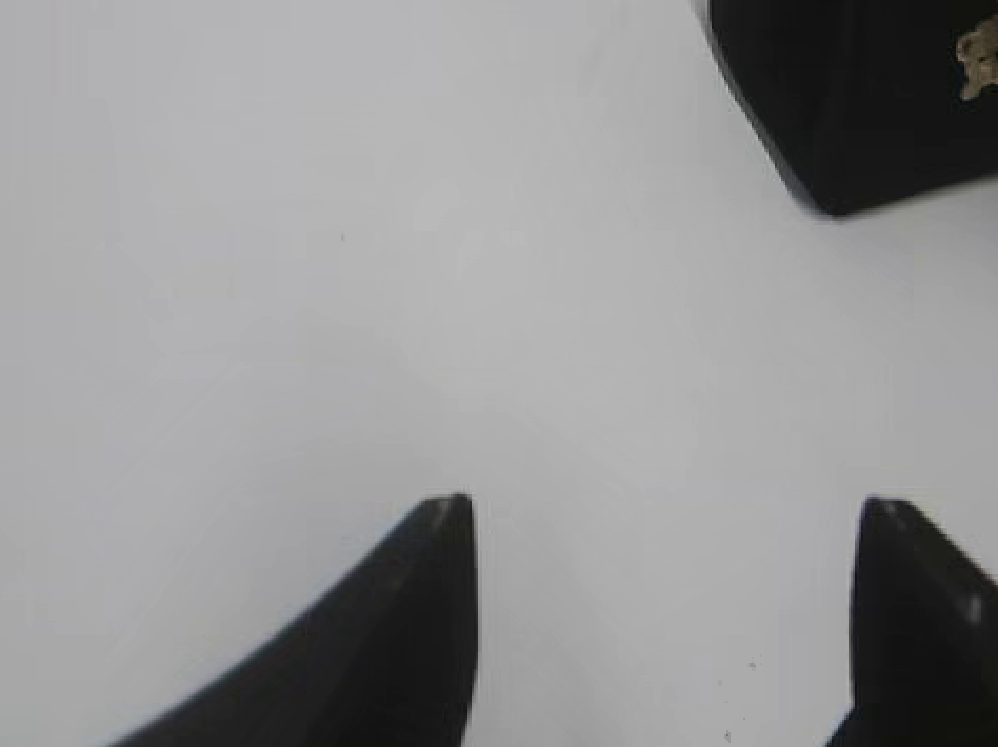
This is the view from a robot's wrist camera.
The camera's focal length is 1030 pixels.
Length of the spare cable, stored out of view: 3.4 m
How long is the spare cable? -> The spare cable is 3.4 m long.
How far are the fingers' ends from the point seen at [876, 17]? Answer in centimetres. Format: JSON -> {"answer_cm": 29}
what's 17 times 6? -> It's 102.
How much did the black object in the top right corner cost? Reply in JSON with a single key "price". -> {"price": "can't tell from the photo"}
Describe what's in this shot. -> Two dark gripper fingers reach in from the bottom over a plain pale surface, with part of a black object bearing a tan mark at the top right.
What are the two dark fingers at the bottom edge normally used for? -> They're normally used for gripping and holding objects.
